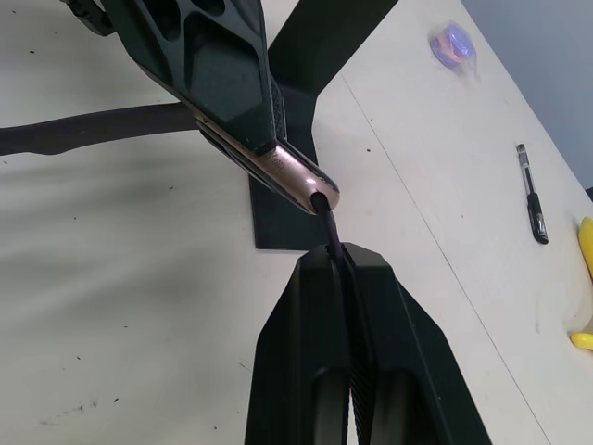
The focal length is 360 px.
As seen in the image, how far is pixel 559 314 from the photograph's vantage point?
0.353 m

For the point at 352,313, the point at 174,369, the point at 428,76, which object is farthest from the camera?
the point at 428,76

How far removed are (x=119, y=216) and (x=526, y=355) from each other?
32.4 centimetres

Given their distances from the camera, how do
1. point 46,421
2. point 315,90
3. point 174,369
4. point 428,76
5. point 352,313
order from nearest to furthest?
point 352,313 < point 46,421 < point 174,369 < point 315,90 < point 428,76

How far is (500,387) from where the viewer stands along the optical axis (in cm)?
26.8

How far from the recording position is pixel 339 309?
0.219 ft

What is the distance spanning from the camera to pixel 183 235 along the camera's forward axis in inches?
7.29

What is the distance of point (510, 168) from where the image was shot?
0.429m

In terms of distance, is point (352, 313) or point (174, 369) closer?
point (352, 313)

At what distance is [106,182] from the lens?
175 mm

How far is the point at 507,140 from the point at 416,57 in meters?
0.161

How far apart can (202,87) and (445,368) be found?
0.067 meters

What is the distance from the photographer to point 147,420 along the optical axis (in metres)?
0.145

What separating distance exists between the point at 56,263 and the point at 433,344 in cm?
15.2

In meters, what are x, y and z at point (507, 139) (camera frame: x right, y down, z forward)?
(0.265, -0.099, 0.461)

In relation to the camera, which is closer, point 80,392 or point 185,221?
point 80,392

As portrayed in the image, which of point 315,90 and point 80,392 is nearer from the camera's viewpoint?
point 80,392

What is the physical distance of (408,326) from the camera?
2.50 inches

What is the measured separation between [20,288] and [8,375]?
0.103ft

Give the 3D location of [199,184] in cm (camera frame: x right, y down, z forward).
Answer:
(-5.5, -1.8, 20.2)

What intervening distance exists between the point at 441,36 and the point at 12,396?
50.2 cm

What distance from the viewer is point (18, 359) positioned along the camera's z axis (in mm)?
132

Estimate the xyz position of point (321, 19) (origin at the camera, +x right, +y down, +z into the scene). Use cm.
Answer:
(1.2, -10.5, 19.3)
